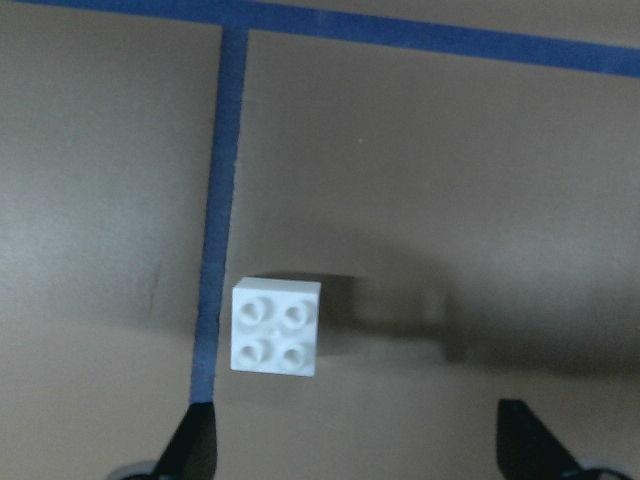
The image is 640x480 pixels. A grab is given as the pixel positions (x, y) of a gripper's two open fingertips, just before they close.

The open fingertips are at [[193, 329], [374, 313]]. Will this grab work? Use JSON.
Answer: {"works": true}

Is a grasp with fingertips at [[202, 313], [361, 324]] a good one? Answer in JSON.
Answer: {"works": true}

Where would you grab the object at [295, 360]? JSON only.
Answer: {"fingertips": [[214, 314], [349, 322]]}

